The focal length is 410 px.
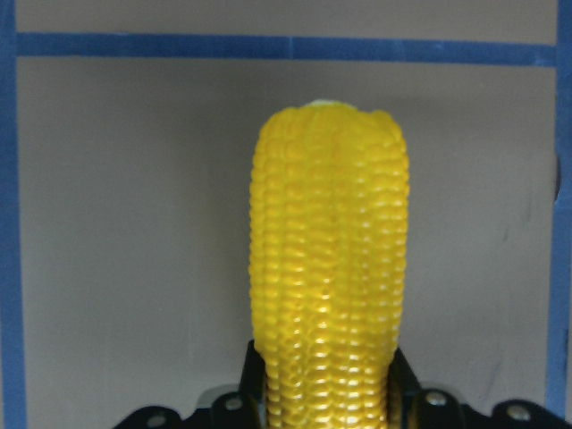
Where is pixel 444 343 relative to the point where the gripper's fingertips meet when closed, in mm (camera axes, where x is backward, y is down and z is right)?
(-22, -1, 57)

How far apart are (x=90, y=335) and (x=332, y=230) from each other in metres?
0.122

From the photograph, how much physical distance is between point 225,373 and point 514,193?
148 mm

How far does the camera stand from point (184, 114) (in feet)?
0.567

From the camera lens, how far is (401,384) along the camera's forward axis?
0.124m

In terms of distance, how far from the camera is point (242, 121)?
0.174m

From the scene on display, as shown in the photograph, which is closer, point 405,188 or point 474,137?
point 405,188

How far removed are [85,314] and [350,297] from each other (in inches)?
4.70

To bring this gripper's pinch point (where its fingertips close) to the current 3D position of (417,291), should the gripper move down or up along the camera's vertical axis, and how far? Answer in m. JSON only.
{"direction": "up", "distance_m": 0.024}

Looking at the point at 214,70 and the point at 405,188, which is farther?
the point at 214,70

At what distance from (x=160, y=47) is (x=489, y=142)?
0.478 feet

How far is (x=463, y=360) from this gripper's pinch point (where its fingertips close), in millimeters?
69

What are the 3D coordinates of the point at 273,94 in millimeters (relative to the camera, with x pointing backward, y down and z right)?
(-174, -50, -7)

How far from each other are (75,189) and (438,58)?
16.3 centimetres

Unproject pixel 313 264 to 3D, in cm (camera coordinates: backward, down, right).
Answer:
(-11.8, 1.5, 0.7)

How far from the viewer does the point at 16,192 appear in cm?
17.1

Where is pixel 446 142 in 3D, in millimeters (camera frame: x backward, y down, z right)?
(-179, -31, 68)

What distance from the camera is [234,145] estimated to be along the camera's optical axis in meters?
0.174

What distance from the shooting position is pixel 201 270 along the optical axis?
17.6 centimetres

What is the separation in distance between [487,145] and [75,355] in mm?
198

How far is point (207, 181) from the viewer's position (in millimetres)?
174

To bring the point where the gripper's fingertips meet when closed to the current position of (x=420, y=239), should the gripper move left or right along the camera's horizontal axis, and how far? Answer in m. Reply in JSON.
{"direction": "right", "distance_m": 0.045}

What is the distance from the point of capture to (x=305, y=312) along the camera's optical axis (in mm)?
119

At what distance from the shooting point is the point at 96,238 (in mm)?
173
